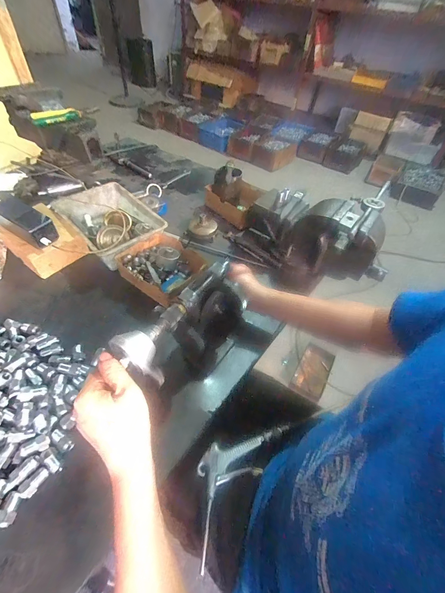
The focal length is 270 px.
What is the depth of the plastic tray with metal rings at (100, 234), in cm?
67.2
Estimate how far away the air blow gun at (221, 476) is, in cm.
49.1
